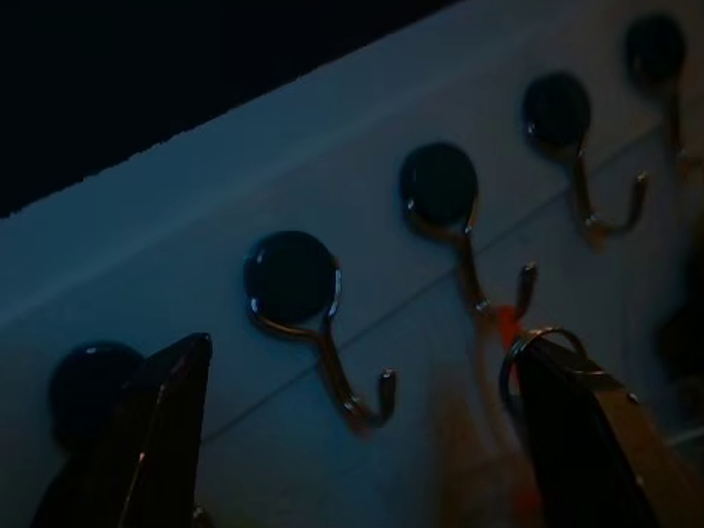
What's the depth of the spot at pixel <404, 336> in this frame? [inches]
5.5 inches.
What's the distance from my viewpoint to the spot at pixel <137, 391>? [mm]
83 millimetres.
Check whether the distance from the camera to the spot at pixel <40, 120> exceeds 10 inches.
No.
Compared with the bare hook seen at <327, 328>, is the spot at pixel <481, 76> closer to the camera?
No.
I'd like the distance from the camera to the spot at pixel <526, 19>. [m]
0.159 metres.
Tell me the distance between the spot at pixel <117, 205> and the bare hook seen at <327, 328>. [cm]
4.8 centimetres.
